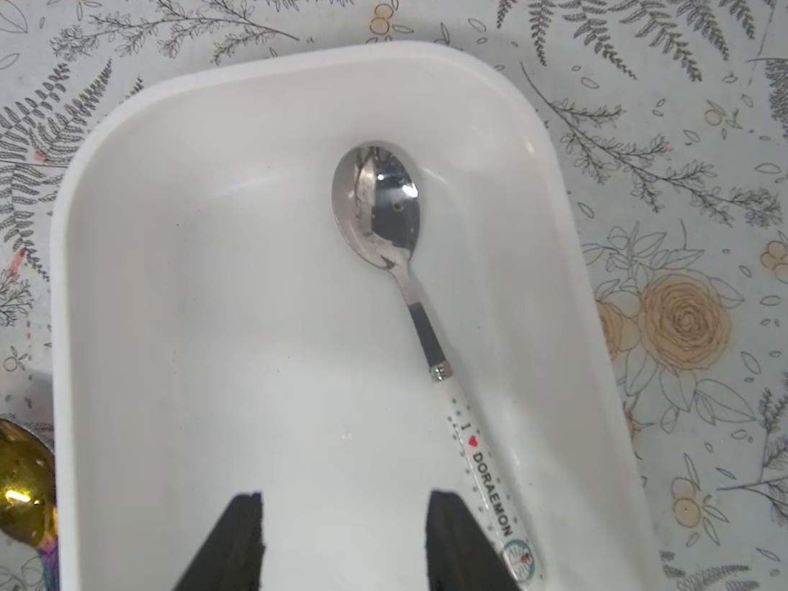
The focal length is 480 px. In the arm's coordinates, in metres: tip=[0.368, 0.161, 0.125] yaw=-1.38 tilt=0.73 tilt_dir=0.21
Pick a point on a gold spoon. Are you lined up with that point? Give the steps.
Gold spoon: pixel (8, 455)
Going straight down, the gripper lands at: (349, 451)
Gap right in the picture ~ -0.127 m
Gap up in the picture ~ -0.001 m
Picture right, in the arm's axes = (cos(yaw), sin(yaw)) = (cos(-1.38), sin(-1.38)) = (0.190, -0.982)
Picture up, in the arm's axes = (-sin(yaw), cos(yaw)) = (0.982, 0.190)
Move = gap right * picture right + gap up * picture up = -0.127 * (0.190, -0.982) + (-0.001) * (0.982, 0.190) = (-0.025, 0.125) m
Target = tip + move = (0.368, 0.161) + (-0.025, 0.125) = (0.343, 0.286) m
Distance to move = sqrt((-0.025)**2 + 0.125**2) = 0.127 m
Lined up (within 0.02 m)? 0.127 >= 0.02, so no
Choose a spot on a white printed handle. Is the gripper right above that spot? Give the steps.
White printed handle: pixel (502, 518)
Going straight down, the gripper lands at: (349, 451)
Gap right in the picture ~ 0.058 m
Gap up in the picture ~ -0.020 m
Picture right, in the arm's axes = (cos(yaw), sin(yaw)) = (cos(-1.38), sin(-1.38)) = (0.190, -0.982)
Picture up, in the arm's axes = (-sin(yaw), cos(yaw)) = (0.982, 0.190)
Move = gap right * picture right + gap up * picture up = 0.058 * (0.190, -0.982) + (-0.020) * (0.982, 0.190) = (-0.009, -0.061) m
Target = tip + move = (0.368, 0.161) + (-0.009, -0.061) = (0.359, 0.100) m
Distance to move = sqrt((-0.009)**2 + (-0.061)**2) = 0.062 m
Lined up (within 0.02 m)? 0.062 >= 0.02, so no
